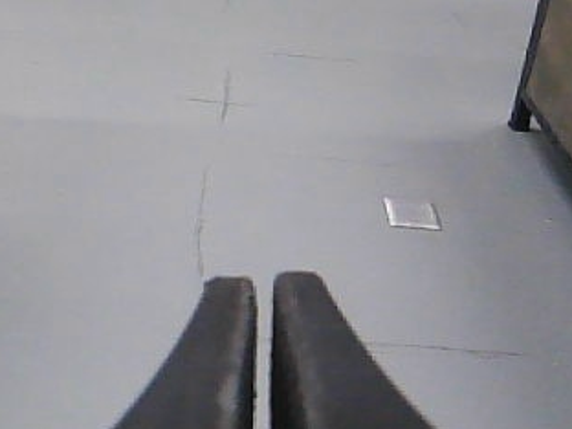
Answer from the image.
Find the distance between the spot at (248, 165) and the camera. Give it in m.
2.19
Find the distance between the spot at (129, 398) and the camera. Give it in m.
1.48
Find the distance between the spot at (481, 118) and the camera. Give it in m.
2.56
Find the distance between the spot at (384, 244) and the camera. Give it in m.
1.94
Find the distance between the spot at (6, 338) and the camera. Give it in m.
1.58
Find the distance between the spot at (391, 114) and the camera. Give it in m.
2.53
